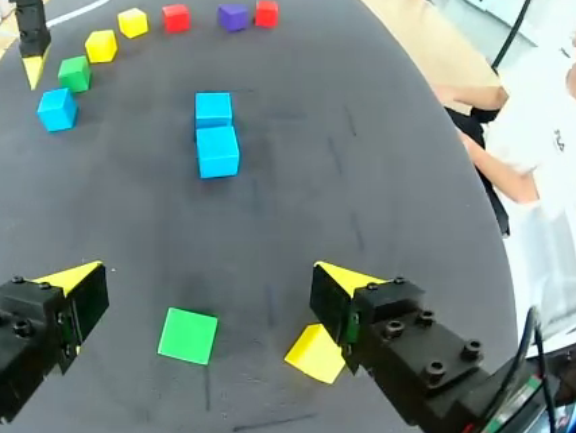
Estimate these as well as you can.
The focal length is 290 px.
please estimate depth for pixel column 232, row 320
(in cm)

It's about 18.6 centimetres away.

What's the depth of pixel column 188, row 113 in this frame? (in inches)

Its depth is about 9.7 inches.

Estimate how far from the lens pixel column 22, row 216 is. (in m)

It's about 0.165 metres away.

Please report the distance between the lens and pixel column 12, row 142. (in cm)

Its depth is about 18.4 centimetres.

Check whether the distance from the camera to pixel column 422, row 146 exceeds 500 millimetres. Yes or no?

No.

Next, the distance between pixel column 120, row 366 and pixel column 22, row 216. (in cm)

Approximately 15.3 centimetres.

